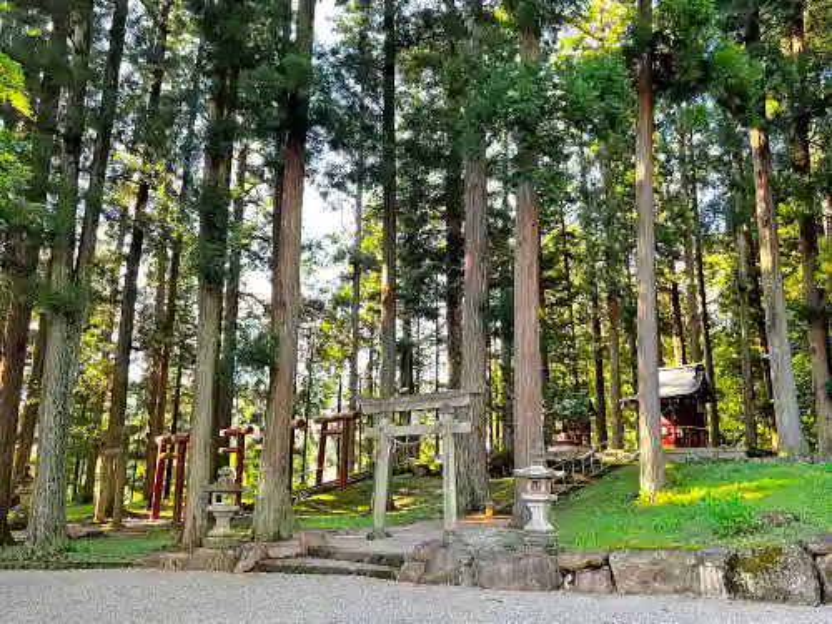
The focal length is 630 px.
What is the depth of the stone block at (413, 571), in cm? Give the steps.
Edges: (397, 572), (424, 572)
Actual size ≈ 31.8 cm
Apparent size = 424 − 397 = 27 px
Depth = focal length × actual size / apparent size = 630 × 31.8 / 27 = 742.0 cm
